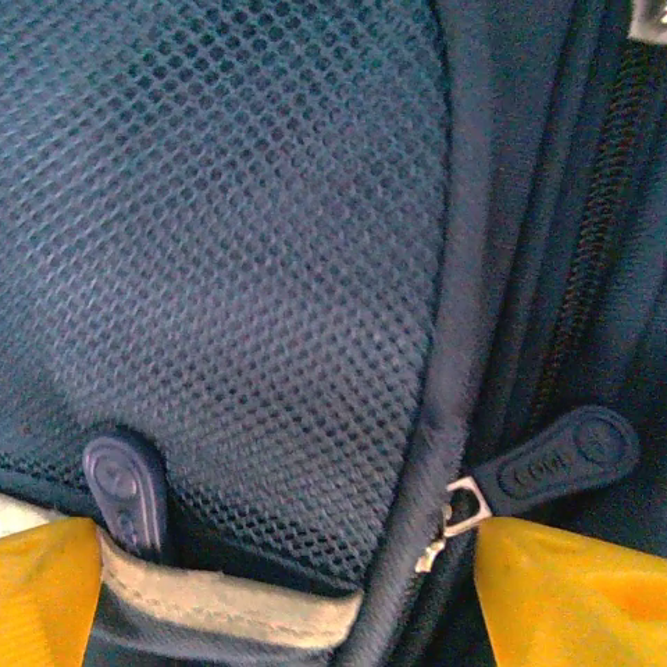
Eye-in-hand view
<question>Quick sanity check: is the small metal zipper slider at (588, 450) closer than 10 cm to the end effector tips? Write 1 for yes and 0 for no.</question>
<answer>1</answer>
